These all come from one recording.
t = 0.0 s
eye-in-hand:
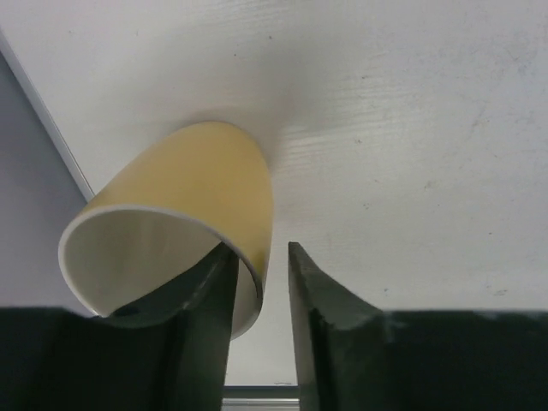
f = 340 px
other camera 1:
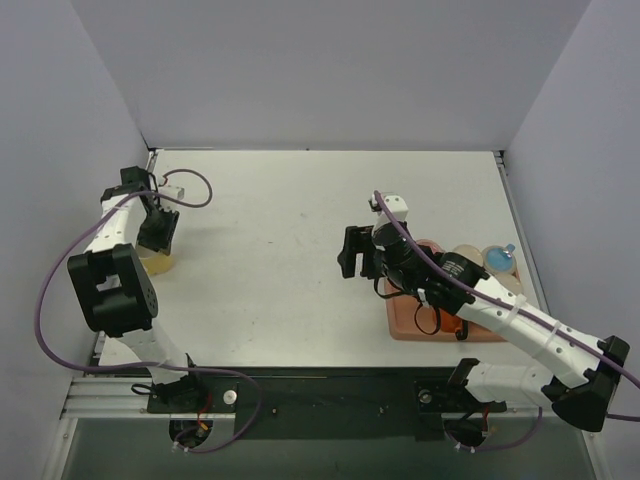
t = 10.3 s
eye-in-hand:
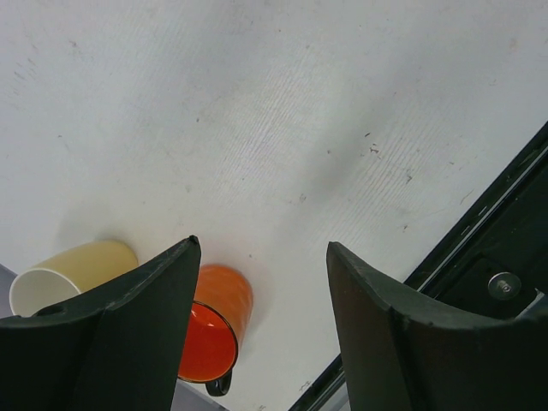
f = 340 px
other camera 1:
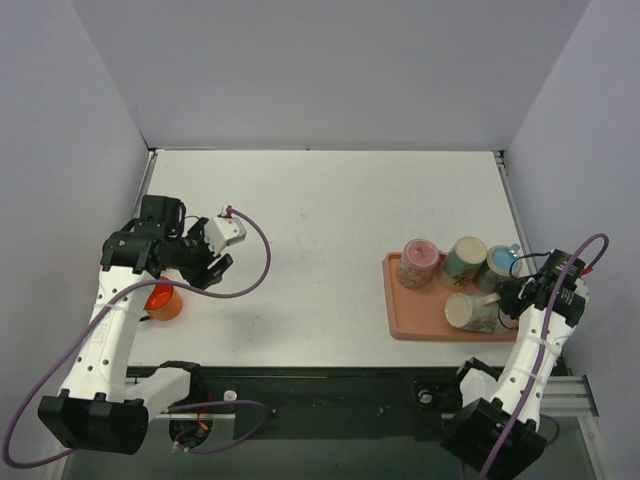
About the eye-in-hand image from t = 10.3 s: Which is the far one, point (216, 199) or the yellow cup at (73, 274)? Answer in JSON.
{"result": "point (216, 199)"}

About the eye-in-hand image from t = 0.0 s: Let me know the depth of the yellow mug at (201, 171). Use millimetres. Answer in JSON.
{"result_mm": 132}

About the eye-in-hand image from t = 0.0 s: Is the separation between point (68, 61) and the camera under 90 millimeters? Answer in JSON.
{"result": false}

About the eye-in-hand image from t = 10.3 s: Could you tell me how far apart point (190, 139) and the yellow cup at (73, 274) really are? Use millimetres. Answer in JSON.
{"result_mm": 165}

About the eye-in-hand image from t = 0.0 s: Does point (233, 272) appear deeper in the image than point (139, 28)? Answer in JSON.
{"result": false}

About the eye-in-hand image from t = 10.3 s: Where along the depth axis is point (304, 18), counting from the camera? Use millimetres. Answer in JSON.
{"result_mm": 298}

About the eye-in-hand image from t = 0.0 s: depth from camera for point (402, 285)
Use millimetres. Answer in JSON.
{"result_mm": 262}

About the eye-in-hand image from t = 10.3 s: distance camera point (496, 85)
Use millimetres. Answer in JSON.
{"result_mm": 290}

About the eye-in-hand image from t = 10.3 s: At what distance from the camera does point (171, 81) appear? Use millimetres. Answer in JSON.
{"result_mm": 329}

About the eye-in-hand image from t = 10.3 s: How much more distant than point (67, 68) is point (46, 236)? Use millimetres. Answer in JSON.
{"result_mm": 57}

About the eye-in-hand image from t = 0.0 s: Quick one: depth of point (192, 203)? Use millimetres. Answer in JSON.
{"result_mm": 114}

